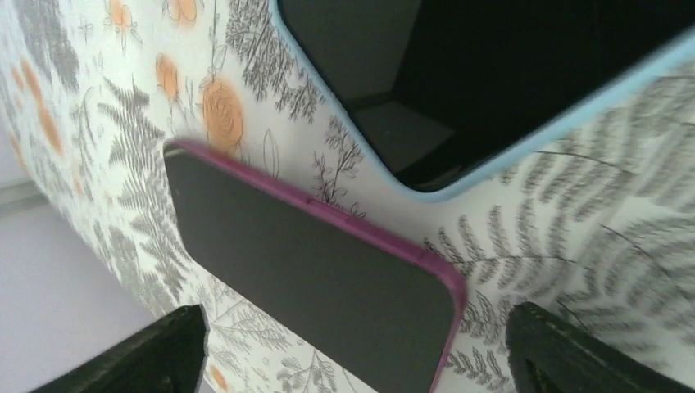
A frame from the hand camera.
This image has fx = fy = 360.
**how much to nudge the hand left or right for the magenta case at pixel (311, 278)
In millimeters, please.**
left by 17

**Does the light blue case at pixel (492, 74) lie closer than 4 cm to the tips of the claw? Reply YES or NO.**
NO.

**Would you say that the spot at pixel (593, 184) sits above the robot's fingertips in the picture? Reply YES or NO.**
YES.

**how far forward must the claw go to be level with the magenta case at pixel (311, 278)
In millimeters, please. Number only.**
38

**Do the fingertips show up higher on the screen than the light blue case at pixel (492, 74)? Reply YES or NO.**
NO.

